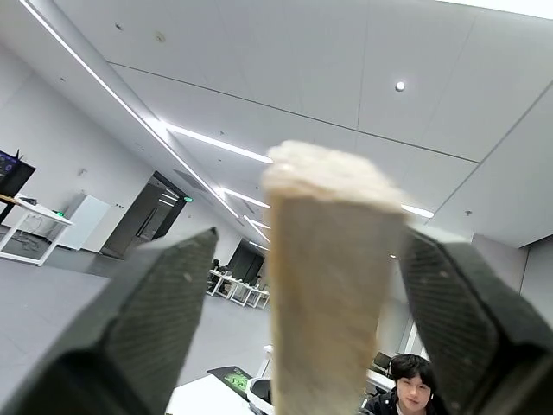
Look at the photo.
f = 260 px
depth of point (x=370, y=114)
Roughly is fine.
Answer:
2.3 m.
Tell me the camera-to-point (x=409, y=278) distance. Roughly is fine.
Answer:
0.1 m.
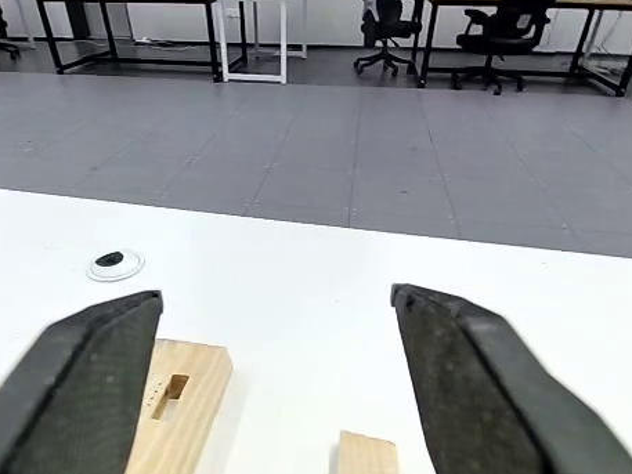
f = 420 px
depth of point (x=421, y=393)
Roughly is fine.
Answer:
0.1 m.
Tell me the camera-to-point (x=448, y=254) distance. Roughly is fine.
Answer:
0.4 m.
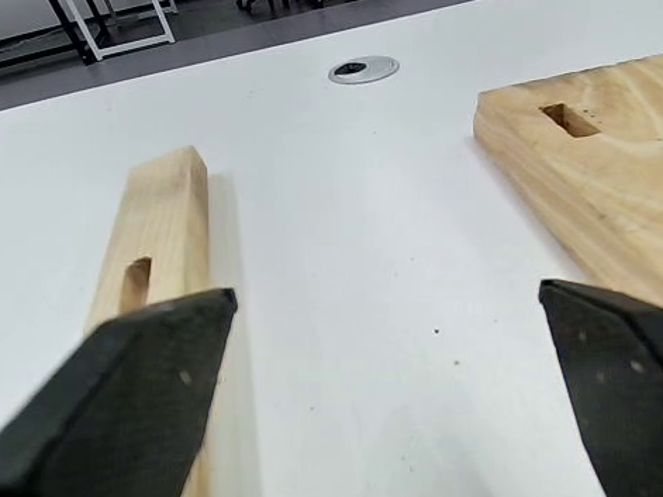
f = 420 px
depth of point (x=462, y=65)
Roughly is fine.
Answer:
0.3 m.
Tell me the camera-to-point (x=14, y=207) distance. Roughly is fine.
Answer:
0.3 m.
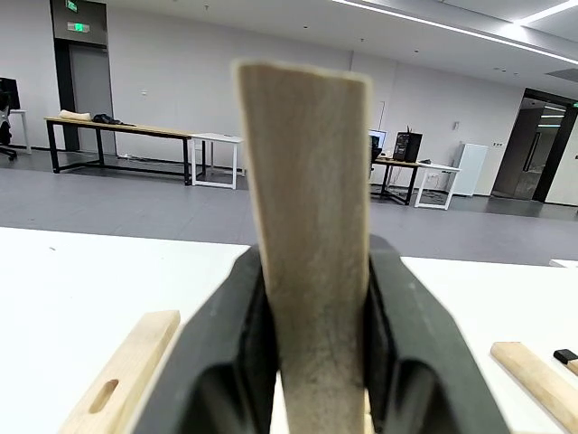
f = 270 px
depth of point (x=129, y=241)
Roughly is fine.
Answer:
0.5 m.
